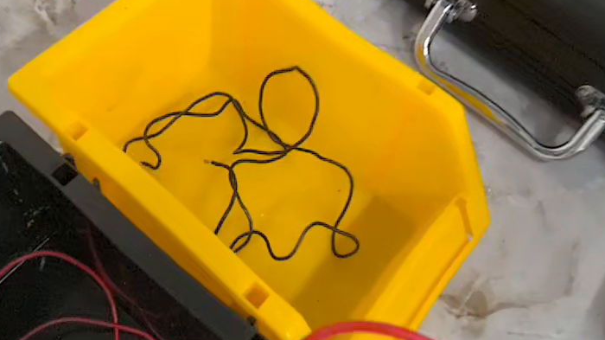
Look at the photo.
how long is the yellow bin
Report lengths in centimetres. Round it. Don't use digits. -> nineteen centimetres
Find the distance between the yellow bin and the camera. Report lengths in centimetres. Round it. Don't use digits. -> twenty-nine centimetres
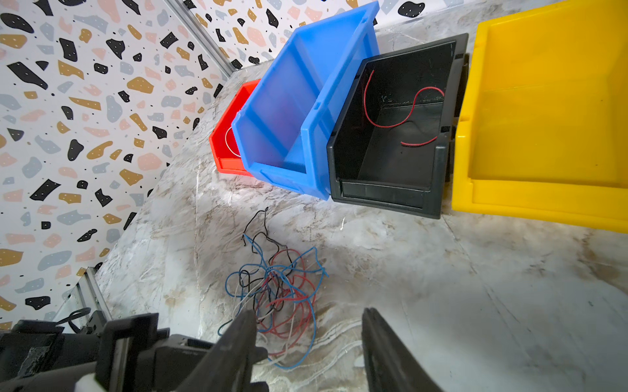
how long is the black bin @ (x=384, y=174)
Report lengths in centimetres. Round it. Don't use digits. -> eighteen centimetres
Find the distance between the yellow bin @ (x=541, y=165) and the camera. Report lengths in centimetres. Round it. Don't use digits. -> twenty-one centimetres
